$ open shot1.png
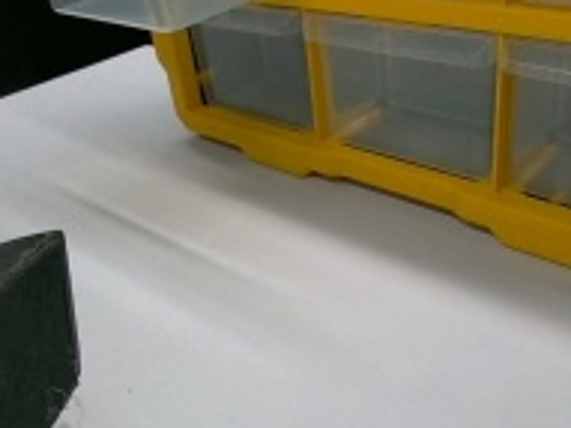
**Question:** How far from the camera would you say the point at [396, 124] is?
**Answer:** 0.365 m

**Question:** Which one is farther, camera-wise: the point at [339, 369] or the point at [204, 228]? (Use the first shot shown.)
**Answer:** the point at [204, 228]

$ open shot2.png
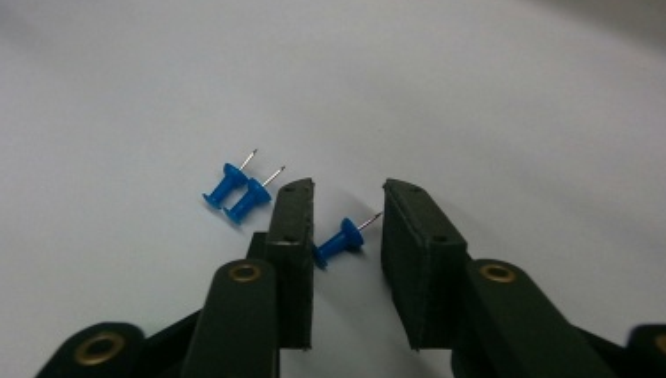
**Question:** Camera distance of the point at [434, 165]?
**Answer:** 0.125 m

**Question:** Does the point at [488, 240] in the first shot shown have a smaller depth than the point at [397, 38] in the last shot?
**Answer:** no

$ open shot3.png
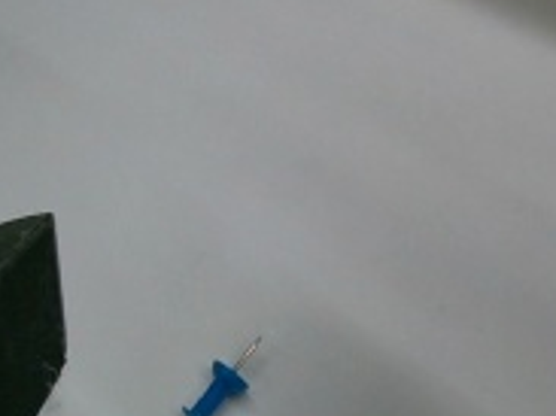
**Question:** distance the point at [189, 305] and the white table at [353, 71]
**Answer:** 0.087 m

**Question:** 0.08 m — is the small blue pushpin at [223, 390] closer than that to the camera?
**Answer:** no

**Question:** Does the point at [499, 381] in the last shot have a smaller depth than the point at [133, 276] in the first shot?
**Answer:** yes

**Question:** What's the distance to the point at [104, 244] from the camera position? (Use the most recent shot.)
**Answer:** 0.163 m

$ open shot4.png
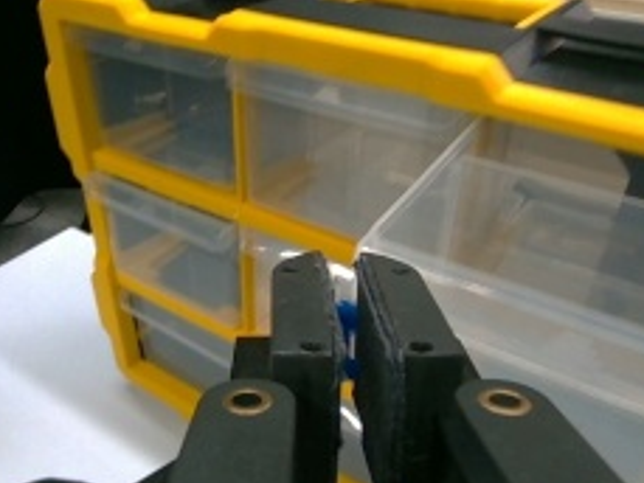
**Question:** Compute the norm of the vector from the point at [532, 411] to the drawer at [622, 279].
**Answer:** 0.165 m

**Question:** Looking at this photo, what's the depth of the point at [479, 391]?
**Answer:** 0.073 m

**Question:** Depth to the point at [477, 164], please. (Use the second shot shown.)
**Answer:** 0.125 m

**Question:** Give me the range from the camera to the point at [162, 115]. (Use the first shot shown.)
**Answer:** 0.548 m

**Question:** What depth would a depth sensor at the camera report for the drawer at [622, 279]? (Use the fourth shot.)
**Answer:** 0.214 m

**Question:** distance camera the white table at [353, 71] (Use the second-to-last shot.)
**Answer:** 0.195 m

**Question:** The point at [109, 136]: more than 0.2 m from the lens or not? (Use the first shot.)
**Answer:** yes

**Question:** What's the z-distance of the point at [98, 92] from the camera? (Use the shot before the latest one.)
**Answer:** 0.194 m

